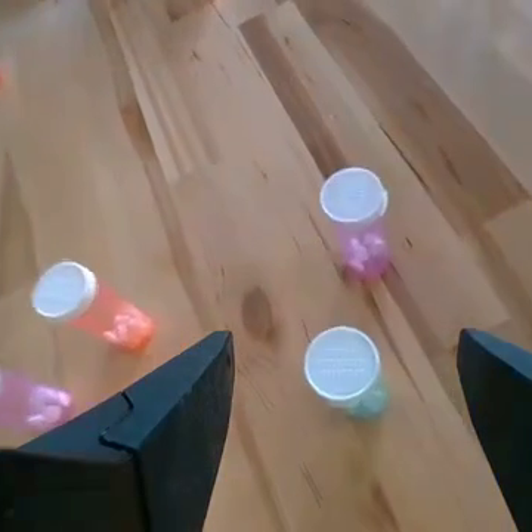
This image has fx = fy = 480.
forward reach from the jaw tips to the pale green bottle:
2 inches
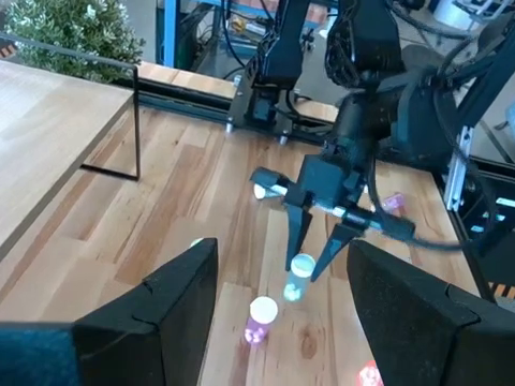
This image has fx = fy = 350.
forward reach from the jaw tips to the pale green medicine bottle at (299, 276):
10 inches
